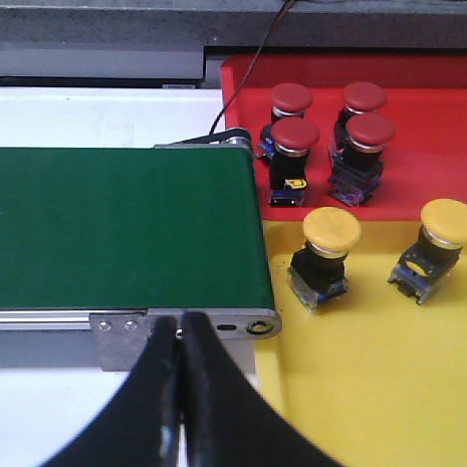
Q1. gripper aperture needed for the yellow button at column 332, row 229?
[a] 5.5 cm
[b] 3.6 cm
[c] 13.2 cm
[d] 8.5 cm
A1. [b] 3.6 cm

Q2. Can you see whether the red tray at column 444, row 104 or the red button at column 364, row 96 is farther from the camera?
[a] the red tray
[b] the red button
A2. [a] the red tray

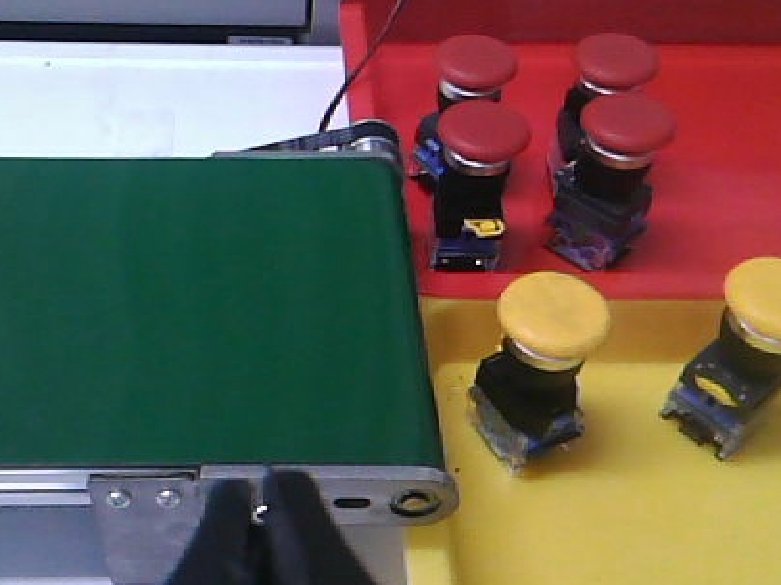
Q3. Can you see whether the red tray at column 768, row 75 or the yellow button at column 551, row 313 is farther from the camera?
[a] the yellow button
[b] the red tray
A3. [b] the red tray

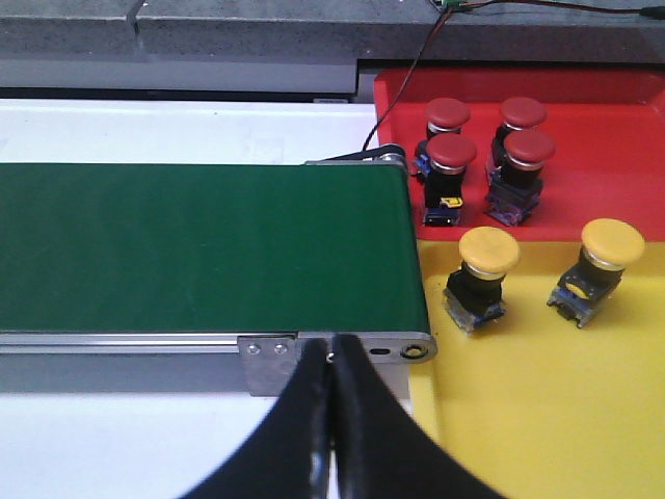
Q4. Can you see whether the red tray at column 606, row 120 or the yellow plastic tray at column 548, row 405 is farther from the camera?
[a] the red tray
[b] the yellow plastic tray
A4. [a] the red tray

